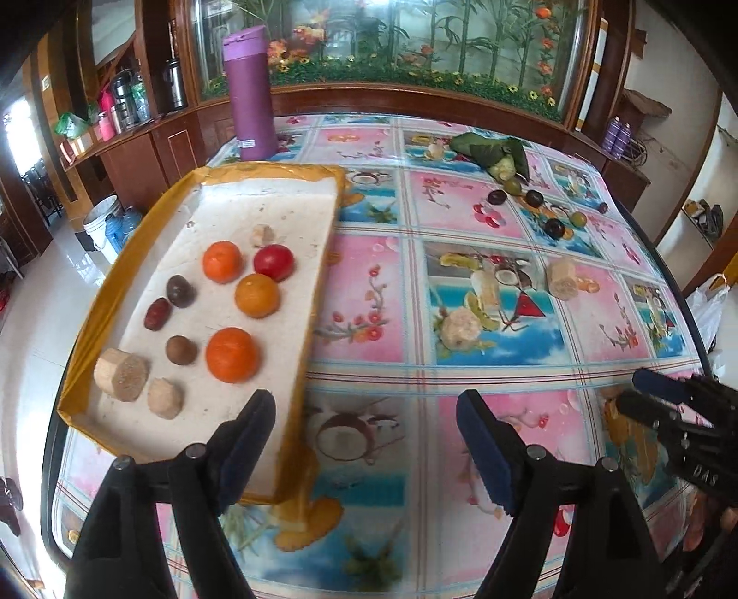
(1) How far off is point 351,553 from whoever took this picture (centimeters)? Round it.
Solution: The distance between the lens and point 351,553 is 12 centimeters.
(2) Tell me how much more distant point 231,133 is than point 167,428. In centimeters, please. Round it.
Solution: How much farther point 231,133 is than point 167,428 from the camera: 87 centimeters.
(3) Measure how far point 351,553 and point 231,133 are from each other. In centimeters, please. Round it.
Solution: Straight-line distance, point 351,553 to point 231,133: 148 centimeters.
